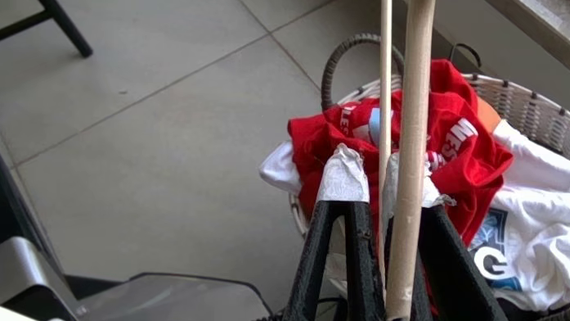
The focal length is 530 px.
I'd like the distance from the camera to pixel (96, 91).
117.8 cm

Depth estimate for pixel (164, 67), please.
119.1 cm

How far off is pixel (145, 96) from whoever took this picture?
115.3 cm

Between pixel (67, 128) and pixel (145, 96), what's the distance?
17.0 cm

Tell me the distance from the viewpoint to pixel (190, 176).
103.3 cm

